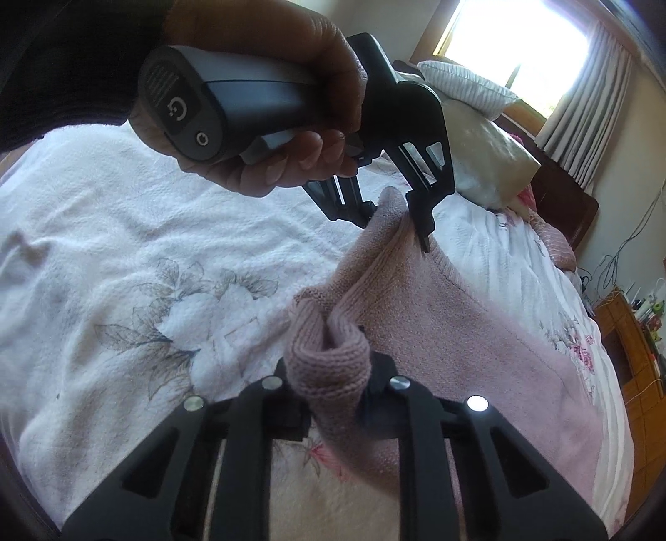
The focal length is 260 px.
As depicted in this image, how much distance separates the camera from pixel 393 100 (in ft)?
0.463

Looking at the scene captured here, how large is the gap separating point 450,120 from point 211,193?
82.0 cm

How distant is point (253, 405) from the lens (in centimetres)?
6.7

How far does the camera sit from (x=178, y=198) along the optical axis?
0.230m

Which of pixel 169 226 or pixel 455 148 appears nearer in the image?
pixel 169 226

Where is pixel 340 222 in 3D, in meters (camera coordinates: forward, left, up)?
(0.302, -0.008, 0.061)

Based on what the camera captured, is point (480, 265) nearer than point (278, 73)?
No

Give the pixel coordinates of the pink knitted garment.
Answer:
(466,333)

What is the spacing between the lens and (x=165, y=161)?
0.836ft

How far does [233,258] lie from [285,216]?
89mm

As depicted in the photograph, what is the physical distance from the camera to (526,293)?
0.374 meters

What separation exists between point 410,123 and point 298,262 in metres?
0.151

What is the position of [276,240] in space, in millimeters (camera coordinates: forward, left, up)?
(242, 56, 31)

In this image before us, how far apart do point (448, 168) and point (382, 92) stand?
0.260 ft

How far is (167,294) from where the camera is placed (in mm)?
164

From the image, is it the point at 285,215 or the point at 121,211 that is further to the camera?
the point at 285,215

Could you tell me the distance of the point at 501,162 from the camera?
67.7 cm

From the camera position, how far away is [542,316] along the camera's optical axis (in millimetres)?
343
